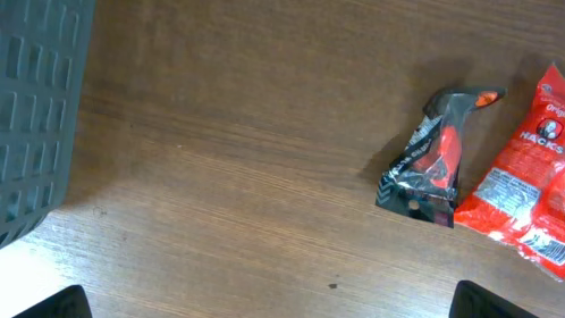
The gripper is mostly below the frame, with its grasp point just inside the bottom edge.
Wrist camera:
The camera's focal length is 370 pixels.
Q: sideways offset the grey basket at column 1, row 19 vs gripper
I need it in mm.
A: left 167 mm
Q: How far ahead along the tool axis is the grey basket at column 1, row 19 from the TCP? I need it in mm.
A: about 172 mm
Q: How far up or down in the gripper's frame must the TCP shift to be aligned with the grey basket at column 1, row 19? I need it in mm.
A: up 58 mm
